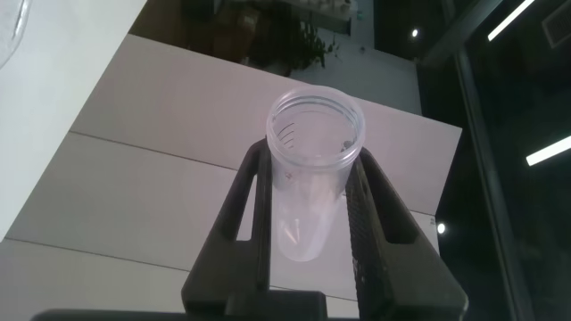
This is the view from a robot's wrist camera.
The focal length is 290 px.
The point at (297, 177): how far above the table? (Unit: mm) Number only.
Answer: 205
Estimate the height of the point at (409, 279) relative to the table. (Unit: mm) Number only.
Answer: 228
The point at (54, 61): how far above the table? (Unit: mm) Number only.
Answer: 0
